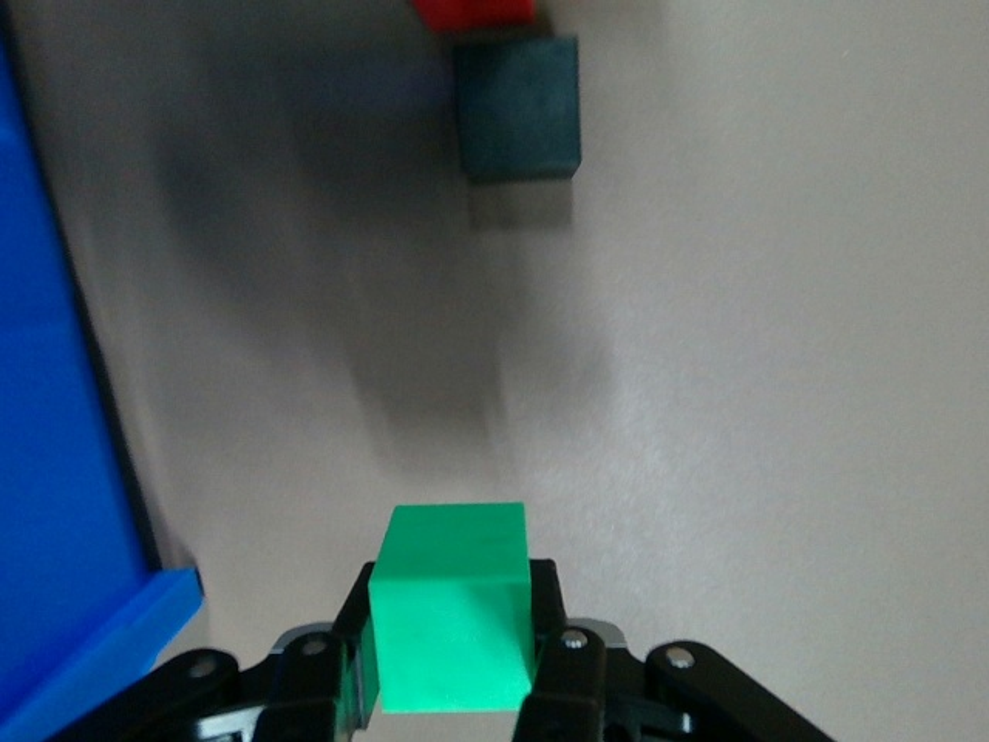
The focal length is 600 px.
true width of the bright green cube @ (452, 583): 0.033 meters
